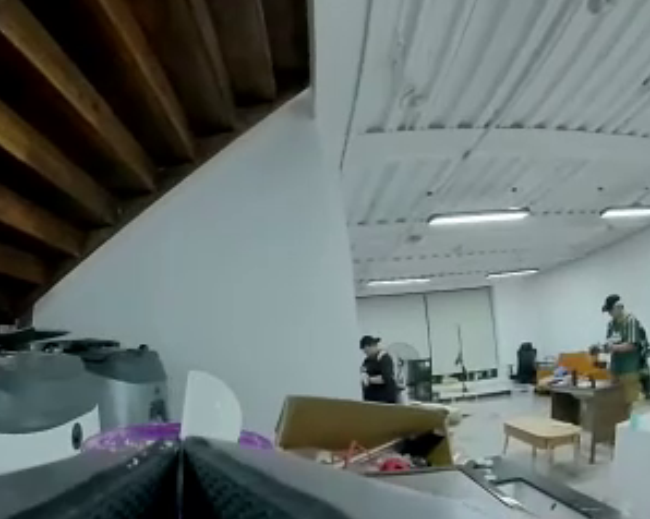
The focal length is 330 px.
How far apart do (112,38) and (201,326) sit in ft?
4.286

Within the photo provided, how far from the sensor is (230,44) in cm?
132.7

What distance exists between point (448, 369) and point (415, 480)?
4899 mm

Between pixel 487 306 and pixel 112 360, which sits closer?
pixel 112 360

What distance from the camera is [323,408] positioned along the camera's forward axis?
104.1 cm

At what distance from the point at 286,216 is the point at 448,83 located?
4.720 ft

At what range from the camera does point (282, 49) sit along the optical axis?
63.46 inches

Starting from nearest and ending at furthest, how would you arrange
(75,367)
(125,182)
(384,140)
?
1. (75,367)
2. (125,182)
3. (384,140)

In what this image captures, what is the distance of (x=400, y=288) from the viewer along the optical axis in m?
4.846

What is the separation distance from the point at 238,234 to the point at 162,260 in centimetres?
42.3

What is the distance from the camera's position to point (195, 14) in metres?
0.988

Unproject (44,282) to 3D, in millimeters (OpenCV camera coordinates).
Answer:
(-1514, 110, 1359)

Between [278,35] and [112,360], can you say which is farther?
[278,35]

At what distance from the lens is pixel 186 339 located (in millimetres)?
1501

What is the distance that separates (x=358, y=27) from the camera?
137.7 centimetres

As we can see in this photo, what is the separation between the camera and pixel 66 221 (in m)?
1.306

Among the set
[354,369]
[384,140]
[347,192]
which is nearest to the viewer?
[354,369]

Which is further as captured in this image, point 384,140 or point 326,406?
point 384,140

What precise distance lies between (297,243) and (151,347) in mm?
928

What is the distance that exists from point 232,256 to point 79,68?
3.586 ft

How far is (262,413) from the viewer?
5.016 ft

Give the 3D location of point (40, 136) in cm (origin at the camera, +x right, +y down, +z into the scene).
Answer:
(-101.6, -51.1, 88.9)

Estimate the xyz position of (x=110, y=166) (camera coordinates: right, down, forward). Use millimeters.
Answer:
(-938, -454, 1254)
